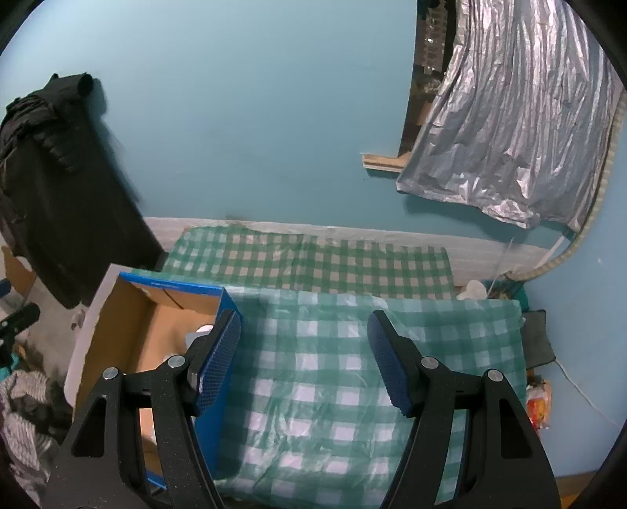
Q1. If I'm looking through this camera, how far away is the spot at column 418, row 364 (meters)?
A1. 0.071 meters

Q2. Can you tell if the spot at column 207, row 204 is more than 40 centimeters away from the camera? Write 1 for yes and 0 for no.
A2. 1

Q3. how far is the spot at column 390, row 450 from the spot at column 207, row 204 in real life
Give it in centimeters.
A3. 96.9 centimeters

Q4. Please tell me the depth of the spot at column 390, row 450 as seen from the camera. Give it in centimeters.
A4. 25.9 centimeters

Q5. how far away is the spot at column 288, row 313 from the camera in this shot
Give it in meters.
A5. 0.415 meters

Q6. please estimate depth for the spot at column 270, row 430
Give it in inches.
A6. 11.5 inches

